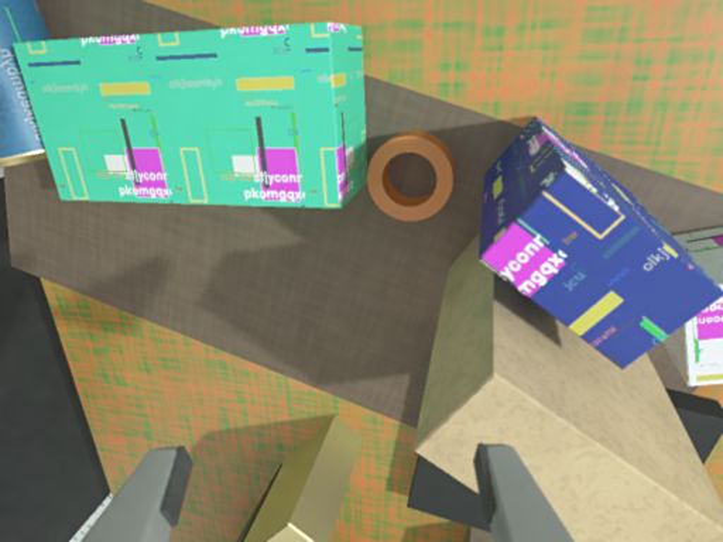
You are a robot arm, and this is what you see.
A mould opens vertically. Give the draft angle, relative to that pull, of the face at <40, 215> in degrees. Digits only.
90
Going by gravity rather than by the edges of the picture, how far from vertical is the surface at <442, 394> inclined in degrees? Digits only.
0
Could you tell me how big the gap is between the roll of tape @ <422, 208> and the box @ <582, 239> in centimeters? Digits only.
1.7
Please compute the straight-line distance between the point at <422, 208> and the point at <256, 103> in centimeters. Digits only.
10.8
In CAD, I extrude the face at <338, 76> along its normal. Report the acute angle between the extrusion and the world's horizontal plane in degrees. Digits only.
2
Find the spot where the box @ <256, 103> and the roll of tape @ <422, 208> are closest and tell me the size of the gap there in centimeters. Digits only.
0.4
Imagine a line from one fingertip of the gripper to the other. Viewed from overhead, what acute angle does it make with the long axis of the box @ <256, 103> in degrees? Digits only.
1
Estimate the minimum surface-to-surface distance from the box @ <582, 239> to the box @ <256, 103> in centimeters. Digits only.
7.1
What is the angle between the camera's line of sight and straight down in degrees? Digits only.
28
